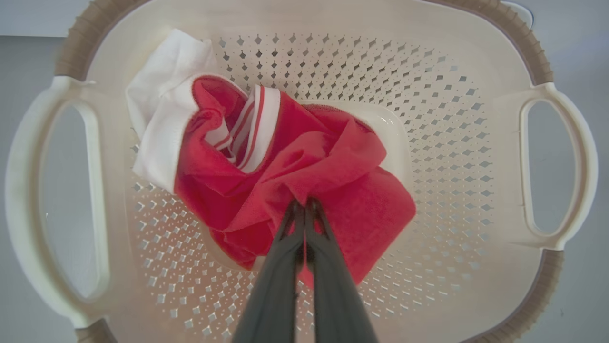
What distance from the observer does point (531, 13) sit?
15.28 inches

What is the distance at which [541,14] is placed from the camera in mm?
396

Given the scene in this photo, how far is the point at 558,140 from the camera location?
0.414 m

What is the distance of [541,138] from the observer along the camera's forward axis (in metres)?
0.403

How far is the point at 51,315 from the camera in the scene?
0.225m
